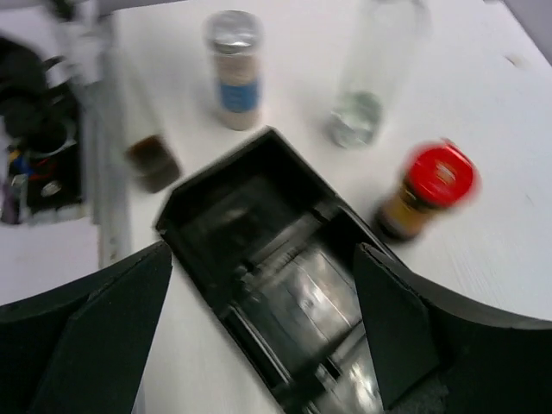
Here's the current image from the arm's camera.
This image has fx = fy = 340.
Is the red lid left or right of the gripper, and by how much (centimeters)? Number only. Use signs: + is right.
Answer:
+16.2
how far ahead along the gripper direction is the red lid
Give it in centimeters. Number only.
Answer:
14.7
